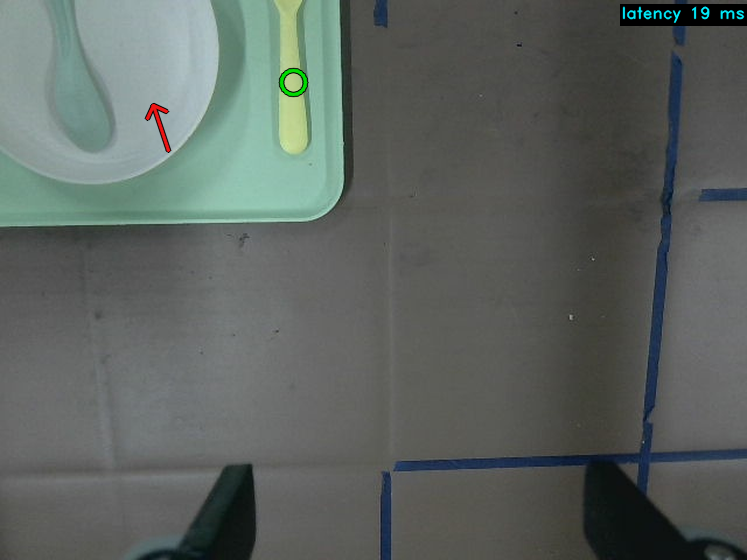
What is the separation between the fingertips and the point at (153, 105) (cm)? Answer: Around 37.4 centimetres.
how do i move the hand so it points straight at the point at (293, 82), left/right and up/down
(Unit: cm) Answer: Left 7.8 centimetres, then up 18.5 centimetres.
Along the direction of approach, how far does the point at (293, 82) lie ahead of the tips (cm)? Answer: Around 27.9 centimetres.
